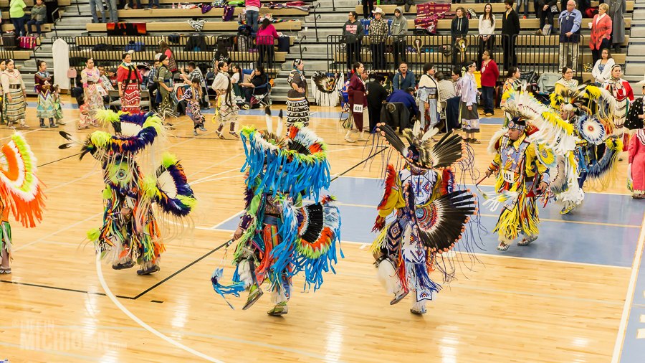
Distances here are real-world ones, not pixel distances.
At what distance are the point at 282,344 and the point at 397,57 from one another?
12710 mm

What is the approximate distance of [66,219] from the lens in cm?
781

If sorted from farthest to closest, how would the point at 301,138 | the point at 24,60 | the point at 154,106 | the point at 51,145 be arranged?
the point at 24,60
the point at 154,106
the point at 51,145
the point at 301,138

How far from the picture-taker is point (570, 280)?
575 cm

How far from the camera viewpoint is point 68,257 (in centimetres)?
656

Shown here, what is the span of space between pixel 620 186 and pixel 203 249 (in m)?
6.02

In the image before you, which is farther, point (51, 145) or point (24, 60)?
point (24, 60)

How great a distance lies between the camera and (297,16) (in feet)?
64.1

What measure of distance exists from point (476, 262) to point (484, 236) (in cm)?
86

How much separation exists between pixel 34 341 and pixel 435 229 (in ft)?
10.5

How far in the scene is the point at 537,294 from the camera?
18.0 feet

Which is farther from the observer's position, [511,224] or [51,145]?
[51,145]

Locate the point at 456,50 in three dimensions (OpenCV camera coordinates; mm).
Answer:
(3367, -3277, 15742)

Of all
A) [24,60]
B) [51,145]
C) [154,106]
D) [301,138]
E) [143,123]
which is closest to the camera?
[301,138]

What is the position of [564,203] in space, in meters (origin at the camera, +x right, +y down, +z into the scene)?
(2.95, 0.27, 7.66)

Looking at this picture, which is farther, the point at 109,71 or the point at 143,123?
the point at 109,71

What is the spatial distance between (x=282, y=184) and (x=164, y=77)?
10549 millimetres

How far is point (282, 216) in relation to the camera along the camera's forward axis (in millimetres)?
4836

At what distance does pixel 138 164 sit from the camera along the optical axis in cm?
573

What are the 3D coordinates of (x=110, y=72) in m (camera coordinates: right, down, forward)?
(-5.45, -2.78, 16.11)

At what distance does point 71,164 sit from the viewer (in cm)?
1085

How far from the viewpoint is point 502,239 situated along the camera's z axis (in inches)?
258

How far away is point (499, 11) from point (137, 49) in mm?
10735
